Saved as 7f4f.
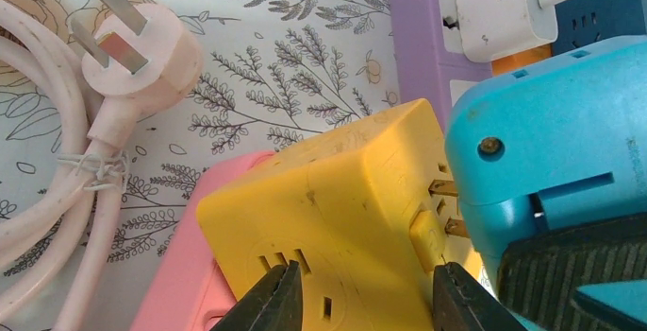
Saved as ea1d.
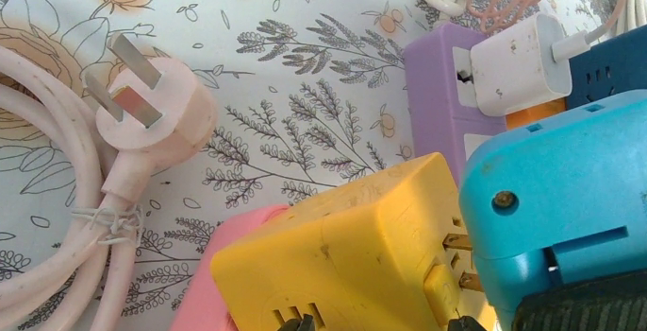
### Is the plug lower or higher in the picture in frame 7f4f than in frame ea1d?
higher

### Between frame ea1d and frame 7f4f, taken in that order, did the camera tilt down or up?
down

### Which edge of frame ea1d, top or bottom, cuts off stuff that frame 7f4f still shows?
bottom

